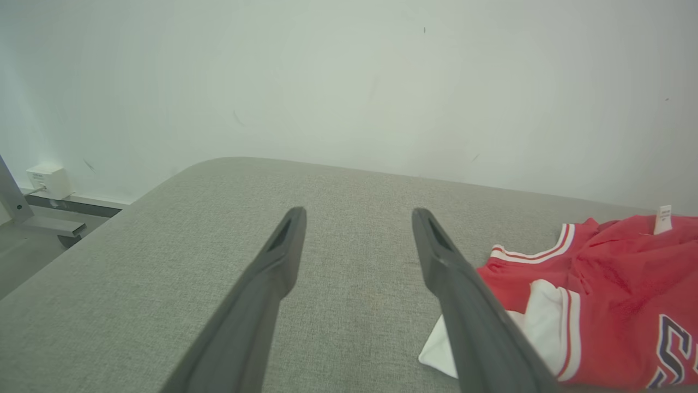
<question>Given the surface at column 456, row 119 and the surface at column 387, row 275, return the one farther from the camera.</question>
<answer>surface at column 456, row 119</answer>
<question>nearer the camera? the surface at column 242, row 188 or the surface at column 529, row 107</question>
<answer>surface at column 242, row 188</answer>
<question>Camera-wise, the surface at column 95, row 120 or the surface at column 380, row 296, which is closer?</question>
<answer>surface at column 380, row 296</answer>
